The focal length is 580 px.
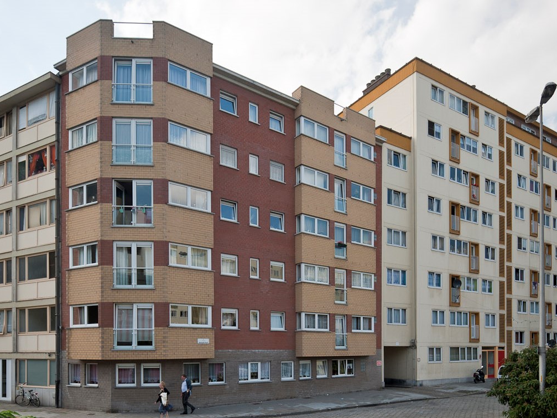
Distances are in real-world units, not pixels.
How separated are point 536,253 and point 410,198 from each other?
1792 centimetres

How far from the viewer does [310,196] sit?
33.0m

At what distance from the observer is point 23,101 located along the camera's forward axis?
30.6 m

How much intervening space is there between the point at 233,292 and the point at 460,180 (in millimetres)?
21952

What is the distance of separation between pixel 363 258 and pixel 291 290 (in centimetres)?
599

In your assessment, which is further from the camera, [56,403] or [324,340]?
[324,340]

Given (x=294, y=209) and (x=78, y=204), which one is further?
(x=294, y=209)

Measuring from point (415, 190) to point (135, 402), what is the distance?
23.5 m

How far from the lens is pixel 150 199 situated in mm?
26050

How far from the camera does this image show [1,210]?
31.1 metres

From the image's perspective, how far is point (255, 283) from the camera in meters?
30.3

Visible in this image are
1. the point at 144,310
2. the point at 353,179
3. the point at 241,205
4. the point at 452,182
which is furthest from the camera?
the point at 452,182

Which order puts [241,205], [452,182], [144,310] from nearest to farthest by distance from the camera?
1. [144,310]
2. [241,205]
3. [452,182]

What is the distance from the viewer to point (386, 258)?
125ft

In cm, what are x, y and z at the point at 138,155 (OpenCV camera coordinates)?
(-627, -240, 2618)

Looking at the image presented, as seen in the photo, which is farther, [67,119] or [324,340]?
[324,340]

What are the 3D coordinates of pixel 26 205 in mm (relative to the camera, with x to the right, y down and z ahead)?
(-12826, -197, 29767)

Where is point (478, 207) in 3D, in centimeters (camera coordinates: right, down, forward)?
(1522, -8, 4431)

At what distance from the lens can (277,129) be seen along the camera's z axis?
32.9 metres

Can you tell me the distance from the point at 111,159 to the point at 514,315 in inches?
1421

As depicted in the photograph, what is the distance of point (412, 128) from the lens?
4042 cm

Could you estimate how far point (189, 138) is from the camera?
90.1ft

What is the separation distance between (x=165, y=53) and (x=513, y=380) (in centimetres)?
1973
